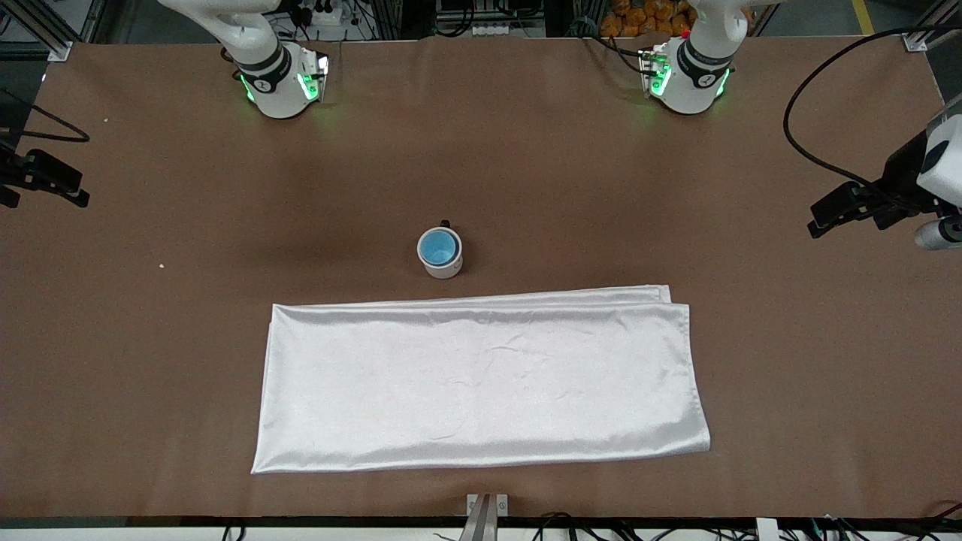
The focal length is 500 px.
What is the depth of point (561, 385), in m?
1.028
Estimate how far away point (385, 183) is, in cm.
121.0
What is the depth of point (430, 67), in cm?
130.7
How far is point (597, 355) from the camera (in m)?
1.046
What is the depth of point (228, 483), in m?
0.984
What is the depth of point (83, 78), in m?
1.340
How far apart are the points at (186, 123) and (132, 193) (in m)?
0.224
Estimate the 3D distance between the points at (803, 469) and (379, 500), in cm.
83.1
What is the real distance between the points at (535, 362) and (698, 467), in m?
0.375
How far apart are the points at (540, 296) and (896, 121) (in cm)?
102.9
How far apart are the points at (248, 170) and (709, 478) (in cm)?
124.4
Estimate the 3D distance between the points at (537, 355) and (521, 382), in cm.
6.7
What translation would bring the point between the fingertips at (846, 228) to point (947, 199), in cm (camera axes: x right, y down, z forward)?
-5.4, -0.9, -19.5
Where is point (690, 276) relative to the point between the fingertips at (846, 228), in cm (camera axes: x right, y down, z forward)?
0.2, 6.7, 47.8
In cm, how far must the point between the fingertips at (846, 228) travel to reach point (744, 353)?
48.4
